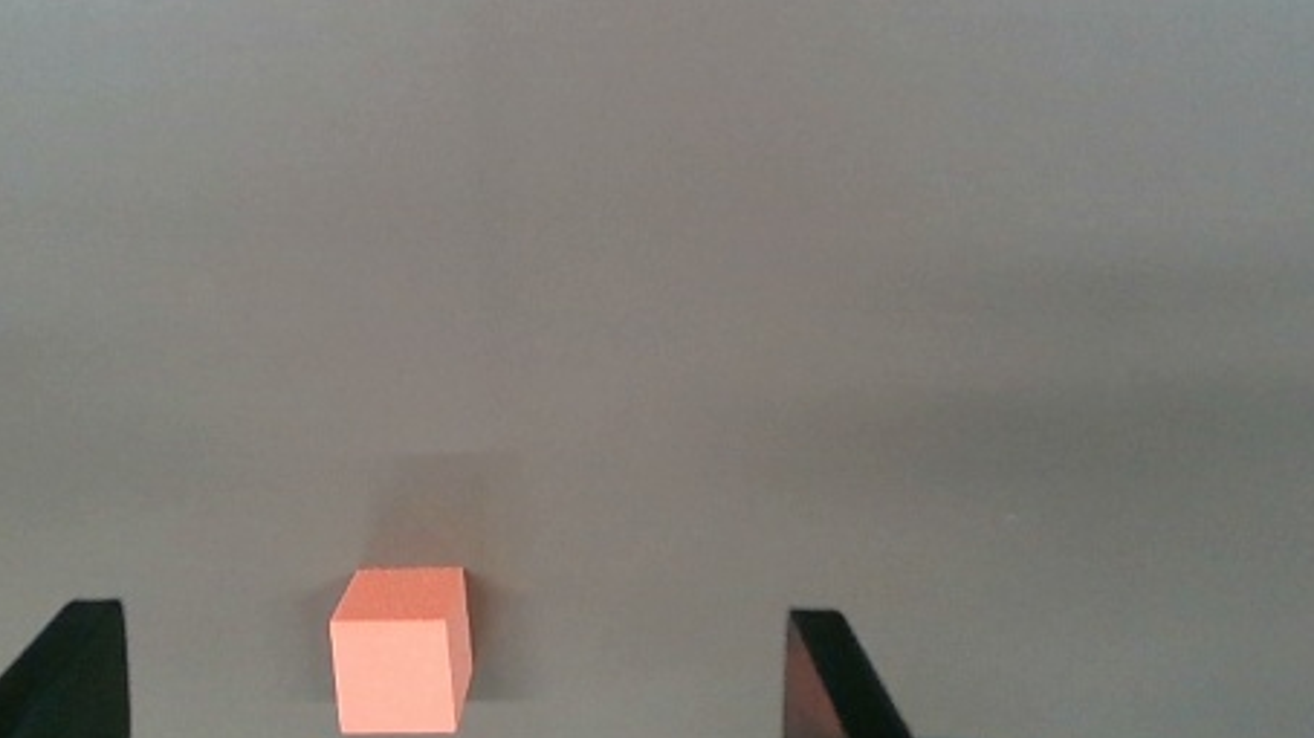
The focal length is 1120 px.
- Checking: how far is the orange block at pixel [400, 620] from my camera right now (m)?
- Around 0.564 m
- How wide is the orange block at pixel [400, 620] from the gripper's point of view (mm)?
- Around 70 mm
